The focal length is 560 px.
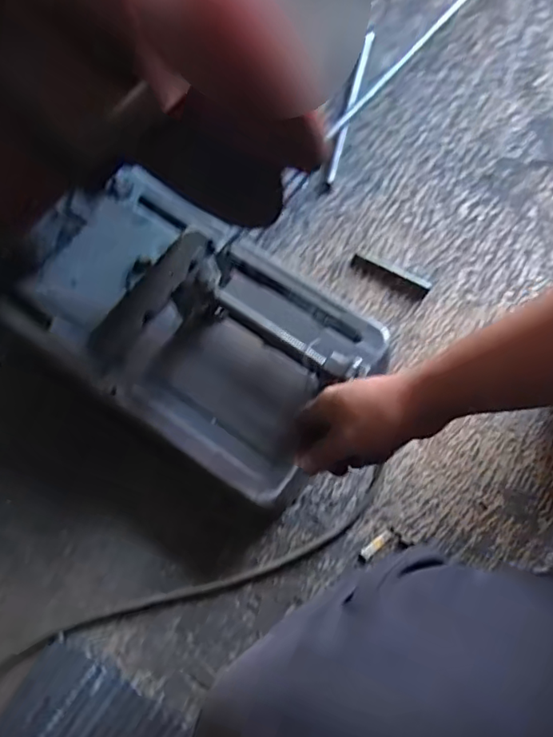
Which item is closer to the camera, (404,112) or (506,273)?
(506,273)

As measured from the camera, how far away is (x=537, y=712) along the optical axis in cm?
17.5

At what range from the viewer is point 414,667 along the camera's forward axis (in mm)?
192

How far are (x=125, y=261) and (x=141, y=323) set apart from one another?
0.104 meters

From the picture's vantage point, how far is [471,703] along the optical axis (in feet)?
0.592

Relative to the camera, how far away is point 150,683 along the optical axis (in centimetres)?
58.5

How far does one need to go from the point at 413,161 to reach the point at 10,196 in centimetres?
56.0

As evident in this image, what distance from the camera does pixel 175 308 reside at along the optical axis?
0.671m

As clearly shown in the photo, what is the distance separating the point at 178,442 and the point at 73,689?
28.9 cm

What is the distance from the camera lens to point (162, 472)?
668mm

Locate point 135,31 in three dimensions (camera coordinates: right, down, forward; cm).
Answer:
(-5.8, -14.0, 28.2)

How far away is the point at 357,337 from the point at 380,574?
0.418 meters

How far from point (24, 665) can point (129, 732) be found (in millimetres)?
138

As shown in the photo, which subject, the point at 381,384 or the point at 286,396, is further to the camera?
the point at 286,396

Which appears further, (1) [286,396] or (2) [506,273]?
(2) [506,273]

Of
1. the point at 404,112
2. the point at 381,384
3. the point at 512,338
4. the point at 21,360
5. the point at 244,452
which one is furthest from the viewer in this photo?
the point at 404,112

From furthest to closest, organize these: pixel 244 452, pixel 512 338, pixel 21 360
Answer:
pixel 21 360 → pixel 244 452 → pixel 512 338

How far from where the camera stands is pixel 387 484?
2.118ft

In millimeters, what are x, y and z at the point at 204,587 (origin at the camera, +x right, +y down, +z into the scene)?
(-80, 259, 620)

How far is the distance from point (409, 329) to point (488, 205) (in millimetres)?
218

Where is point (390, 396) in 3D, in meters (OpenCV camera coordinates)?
(0.084, 0.026, 0.397)

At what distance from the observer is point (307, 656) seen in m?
0.194

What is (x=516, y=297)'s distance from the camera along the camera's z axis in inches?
28.64
